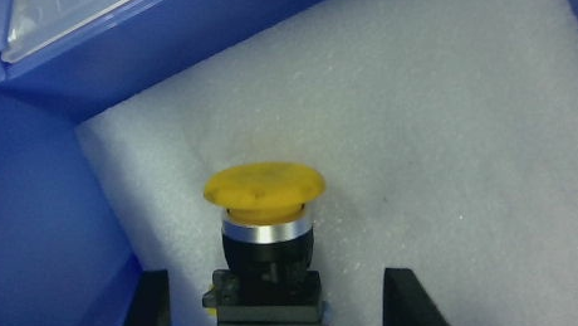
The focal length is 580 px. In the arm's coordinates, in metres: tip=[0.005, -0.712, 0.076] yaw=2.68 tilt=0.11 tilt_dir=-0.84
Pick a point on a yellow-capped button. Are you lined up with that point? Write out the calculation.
Yellow-capped button: pixel (263, 217)
Going straight down, the gripper lands at: (275, 272)
Error right in the image ≈ -0.004 m
Error up in the image ≈ 0.016 m
Image right, in the arm's axes = (cos(yaw), sin(yaw)) = (cos(2.68), sin(2.68)) = (-0.895, 0.445)
Image up, in the arm's axes = (-sin(yaw), cos(yaw)) = (-0.445, -0.895)
Move = error right × image right + error up × image up = -0.004 × (-0.895, 0.445) + 0.016 × (-0.445, -0.895) = (-0.004, -0.016) m
New position = tip + move = (0.005, -0.712) + (-0.004, -0.016) = (0.001, -0.728) m
Distance to move = √((-0.004)² + (-0.016)²) = 0.016 m
Lined up (within 0.02 m)? 0.016 < 0.02, so yes
